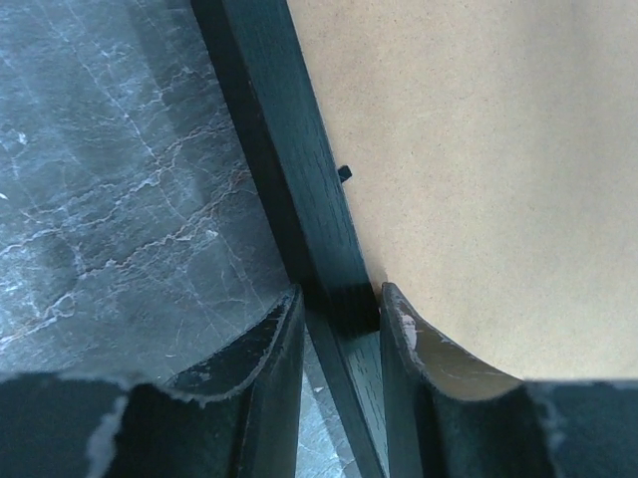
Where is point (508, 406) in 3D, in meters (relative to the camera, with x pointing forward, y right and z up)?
(0.036, 0.016, -0.015)

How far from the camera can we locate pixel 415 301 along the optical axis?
0.530 ft

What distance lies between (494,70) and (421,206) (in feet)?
0.207

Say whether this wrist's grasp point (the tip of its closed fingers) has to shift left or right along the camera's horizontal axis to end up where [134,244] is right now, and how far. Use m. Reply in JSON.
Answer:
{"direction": "left", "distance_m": 0.063}

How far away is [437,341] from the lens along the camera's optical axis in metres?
0.092

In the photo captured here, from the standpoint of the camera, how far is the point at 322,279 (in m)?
0.136

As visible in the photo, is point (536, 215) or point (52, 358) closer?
point (52, 358)

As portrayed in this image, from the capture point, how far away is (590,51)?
18.9 centimetres

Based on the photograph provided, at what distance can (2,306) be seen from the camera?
11.9 centimetres

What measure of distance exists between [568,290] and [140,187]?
195 mm

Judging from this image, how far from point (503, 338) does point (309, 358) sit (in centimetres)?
8.9

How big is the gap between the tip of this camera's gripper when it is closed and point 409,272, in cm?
2.8

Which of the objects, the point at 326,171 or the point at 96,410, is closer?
the point at 96,410

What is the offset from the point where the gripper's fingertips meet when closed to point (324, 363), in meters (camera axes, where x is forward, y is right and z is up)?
(0.005, -0.006, -0.026)

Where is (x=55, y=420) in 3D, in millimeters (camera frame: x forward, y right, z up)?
(33, -20, -14)

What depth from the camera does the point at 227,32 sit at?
0.118 m

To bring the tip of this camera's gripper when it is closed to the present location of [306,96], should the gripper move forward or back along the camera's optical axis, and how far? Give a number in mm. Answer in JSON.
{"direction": "back", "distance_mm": 22}

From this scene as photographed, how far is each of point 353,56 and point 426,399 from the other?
11.3cm

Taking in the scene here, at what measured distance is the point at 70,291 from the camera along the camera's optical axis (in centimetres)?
12.6

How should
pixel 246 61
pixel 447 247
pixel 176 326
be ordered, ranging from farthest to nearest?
pixel 447 247, pixel 176 326, pixel 246 61

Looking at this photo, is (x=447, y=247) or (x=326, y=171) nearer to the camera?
(x=326, y=171)

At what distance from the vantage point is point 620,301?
0.738 feet

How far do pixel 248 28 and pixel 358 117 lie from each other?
1.68 inches

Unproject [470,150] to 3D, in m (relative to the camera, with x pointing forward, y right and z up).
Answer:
(0.164, 0.059, 0.034)

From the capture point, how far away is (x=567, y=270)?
0.663 ft

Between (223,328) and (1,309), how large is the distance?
6.0cm

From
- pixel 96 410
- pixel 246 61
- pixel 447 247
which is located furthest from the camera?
pixel 447 247
